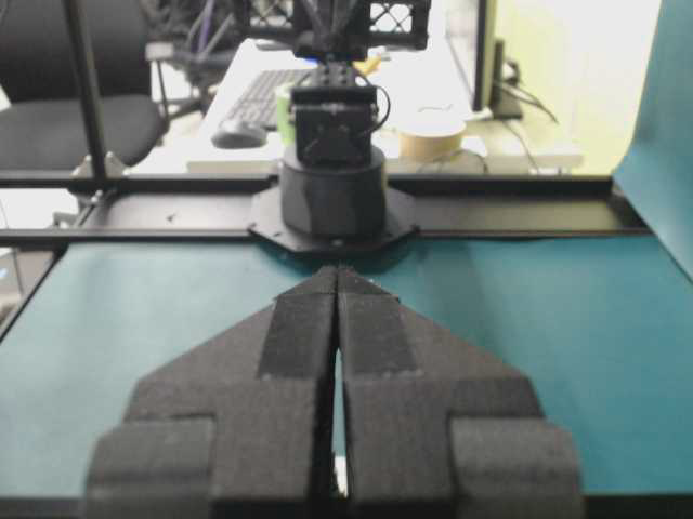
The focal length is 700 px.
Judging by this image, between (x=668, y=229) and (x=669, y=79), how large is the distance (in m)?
0.14

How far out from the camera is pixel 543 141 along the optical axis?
3.559 feet

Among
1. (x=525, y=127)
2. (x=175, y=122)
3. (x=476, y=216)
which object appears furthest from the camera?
(x=175, y=122)

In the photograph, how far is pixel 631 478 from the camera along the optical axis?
425mm

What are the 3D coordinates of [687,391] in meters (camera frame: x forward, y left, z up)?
(0.494, -0.242, -0.086)

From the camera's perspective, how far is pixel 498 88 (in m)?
1.29

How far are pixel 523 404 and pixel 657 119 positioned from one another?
71.2 centimetres

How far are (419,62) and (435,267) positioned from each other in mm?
909

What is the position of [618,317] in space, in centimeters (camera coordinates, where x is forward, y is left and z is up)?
(57.6, -22.6, -3.9)

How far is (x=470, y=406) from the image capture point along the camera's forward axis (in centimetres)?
8.3

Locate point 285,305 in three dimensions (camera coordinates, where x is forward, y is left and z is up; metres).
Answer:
(0.124, 0.010, -0.006)

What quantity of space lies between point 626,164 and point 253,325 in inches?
29.72

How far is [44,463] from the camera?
1.436ft

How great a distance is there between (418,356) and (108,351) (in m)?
0.48

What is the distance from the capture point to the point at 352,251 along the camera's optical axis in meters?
0.64

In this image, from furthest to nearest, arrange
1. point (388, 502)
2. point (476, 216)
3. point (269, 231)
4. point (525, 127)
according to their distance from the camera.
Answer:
point (525, 127) → point (476, 216) → point (269, 231) → point (388, 502)

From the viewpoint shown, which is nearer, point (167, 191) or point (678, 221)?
point (678, 221)

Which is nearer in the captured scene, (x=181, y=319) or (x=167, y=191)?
(x=181, y=319)

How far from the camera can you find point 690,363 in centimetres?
52.1

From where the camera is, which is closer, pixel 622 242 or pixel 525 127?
pixel 622 242

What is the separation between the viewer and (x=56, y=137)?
1878mm

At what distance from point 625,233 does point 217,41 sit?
2.72 meters

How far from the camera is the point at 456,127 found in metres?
1.00
